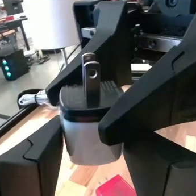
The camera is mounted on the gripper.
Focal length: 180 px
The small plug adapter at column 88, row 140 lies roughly 1.1 in from the fingertips.
